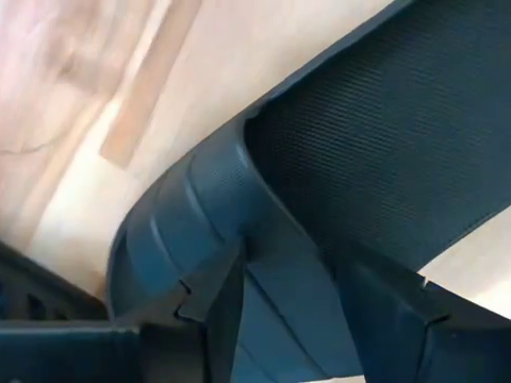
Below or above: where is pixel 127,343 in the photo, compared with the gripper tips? Below
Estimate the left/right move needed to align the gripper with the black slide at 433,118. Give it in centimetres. Right: 4.7 centimetres
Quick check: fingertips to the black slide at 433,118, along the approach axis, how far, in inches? About 0.9 inches
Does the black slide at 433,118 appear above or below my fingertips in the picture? Above
